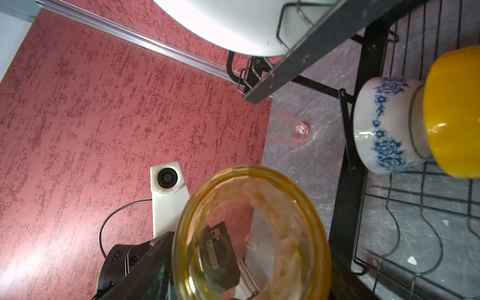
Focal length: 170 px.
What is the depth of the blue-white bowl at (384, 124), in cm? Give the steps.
True size ≈ 10.3 cm
Edge pixels: (385, 77), (396, 172)
Size in the image = √((396 - 385)² + (172 - 77)²) = 96 px
Distance from the camera = focal length · true size / size in the image = 170 · 10.3 / 96 = 18.2 cm
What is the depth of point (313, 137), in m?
0.448
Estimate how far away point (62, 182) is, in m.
0.559
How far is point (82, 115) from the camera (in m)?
0.597
